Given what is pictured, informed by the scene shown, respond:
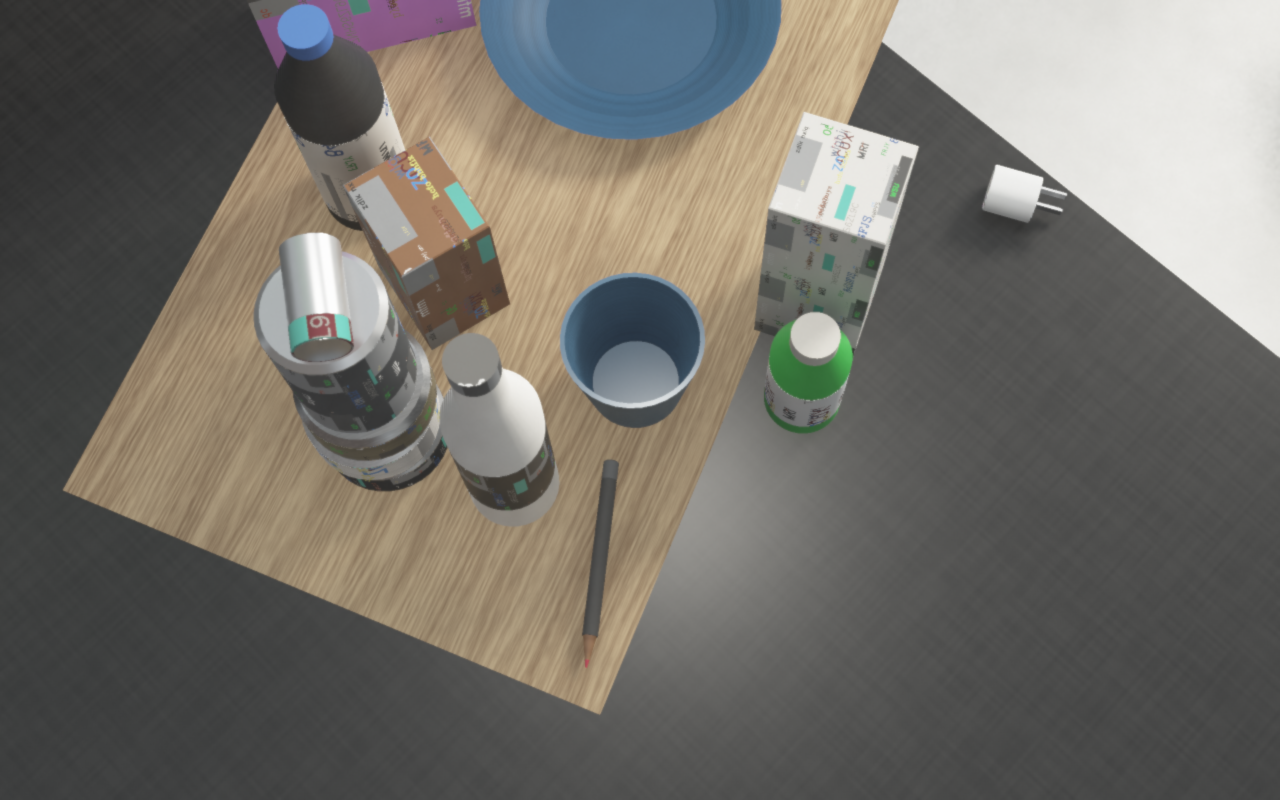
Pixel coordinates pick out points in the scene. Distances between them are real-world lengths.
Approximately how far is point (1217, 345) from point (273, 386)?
641 mm

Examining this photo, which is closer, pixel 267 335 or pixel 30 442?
pixel 267 335

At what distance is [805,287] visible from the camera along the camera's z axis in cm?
98.0

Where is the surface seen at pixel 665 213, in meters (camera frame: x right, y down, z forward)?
(0.018, -0.131, 1.105)

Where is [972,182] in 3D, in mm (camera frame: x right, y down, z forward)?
(235, -154, 1107)

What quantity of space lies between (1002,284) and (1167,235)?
107.5 cm

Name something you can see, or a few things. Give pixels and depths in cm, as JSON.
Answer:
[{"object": "can", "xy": [356, 376], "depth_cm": 86.2}]

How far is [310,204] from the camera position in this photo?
1.11m

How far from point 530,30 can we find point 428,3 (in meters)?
0.08

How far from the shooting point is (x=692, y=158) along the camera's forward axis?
1.12m

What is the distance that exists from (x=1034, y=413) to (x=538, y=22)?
0.46 metres

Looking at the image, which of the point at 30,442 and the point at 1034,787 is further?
the point at 30,442

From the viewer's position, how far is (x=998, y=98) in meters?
2.12

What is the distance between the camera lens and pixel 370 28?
1.13 meters

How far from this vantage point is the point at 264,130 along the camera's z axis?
3.723 ft

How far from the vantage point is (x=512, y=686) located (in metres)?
1.00

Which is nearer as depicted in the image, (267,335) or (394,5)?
(267,335)

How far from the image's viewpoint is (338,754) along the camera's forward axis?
38.85 inches
